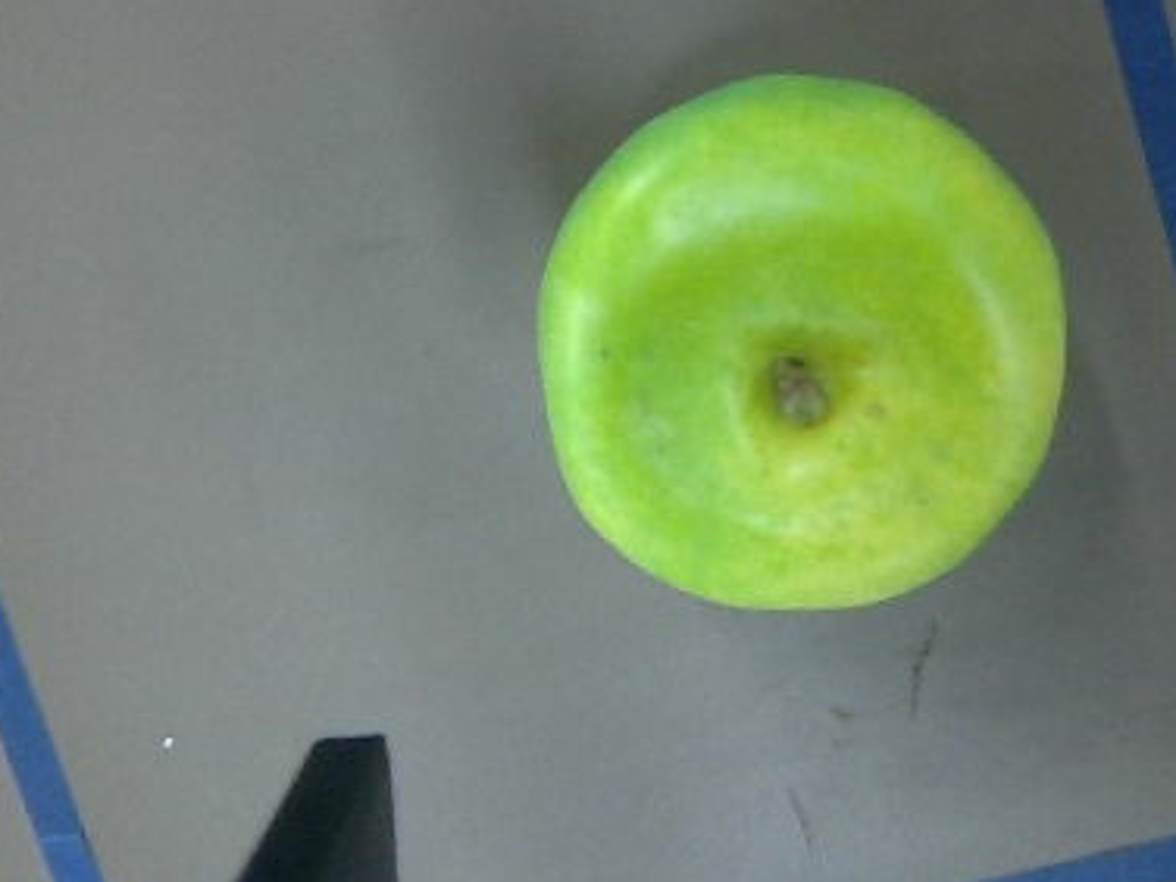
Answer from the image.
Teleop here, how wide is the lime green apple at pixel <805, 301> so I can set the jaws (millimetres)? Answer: Just about 73 millimetres.
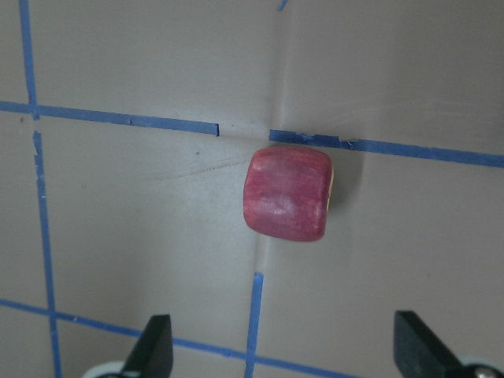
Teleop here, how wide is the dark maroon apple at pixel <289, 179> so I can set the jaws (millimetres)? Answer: Just about 62 millimetres.
